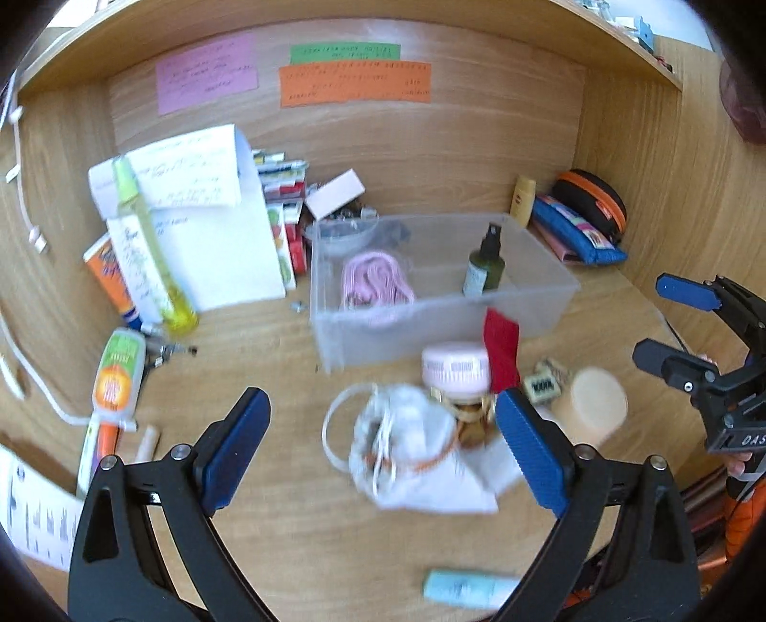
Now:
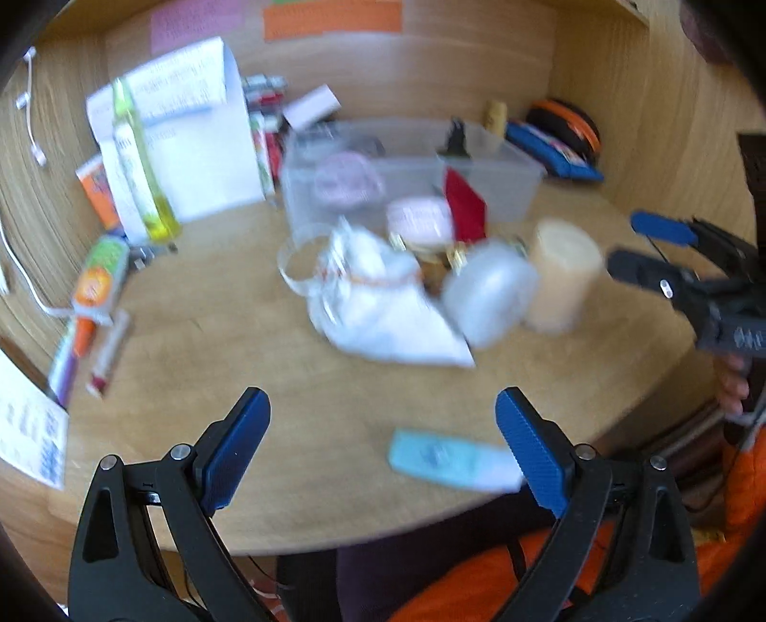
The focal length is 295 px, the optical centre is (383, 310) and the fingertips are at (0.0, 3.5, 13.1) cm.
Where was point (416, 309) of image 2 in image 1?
[452, 475]
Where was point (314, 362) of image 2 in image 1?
[355, 508]
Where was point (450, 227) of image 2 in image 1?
[486, 379]
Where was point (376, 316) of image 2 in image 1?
[417, 487]
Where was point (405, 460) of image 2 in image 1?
[435, 592]
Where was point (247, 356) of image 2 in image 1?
[288, 496]
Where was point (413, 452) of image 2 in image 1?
[442, 587]
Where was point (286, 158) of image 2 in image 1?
[311, 264]
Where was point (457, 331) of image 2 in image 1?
[486, 486]
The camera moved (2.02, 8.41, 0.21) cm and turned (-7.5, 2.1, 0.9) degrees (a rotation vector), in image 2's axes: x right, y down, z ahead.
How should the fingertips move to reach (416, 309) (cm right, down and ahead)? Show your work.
Match in image 1: (452, 475)
Lens distortion: too large to triangulate
Depth by eye ≈ 17.7 cm
Right of the camera = (x - centre x) × depth / focal length = (416 - 383) × 17.7 / 295 = 2.0 cm
Down from the camera = (y - centre y) × depth / focal length = (309 - 310) × 17.7 / 295 = -0.1 cm
From the fingertips = (right, down, depth) - fingertips = (2.0, -0.1, 17.7) - (0.0, 3.5, 13.1) = (2.0, -3.6, 4.6) cm
Is that point where the fingertips would close? no
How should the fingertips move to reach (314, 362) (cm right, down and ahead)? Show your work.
Match in image 1: (355, 508)
Lens distortion: too large to triangulate
Depth by eye ≈ 19.1 cm
Right of the camera ≈ -4.6 cm
Down from the camera ≈ 3.5 cm
From the fingertips = (right, down, depth) - fingertips = (-4.6, 3.5, 19.1) - (0.0, 3.5, 13.1) = (-4.6, 0.0, 6.0) cm
Is that point where the fingertips would close? no
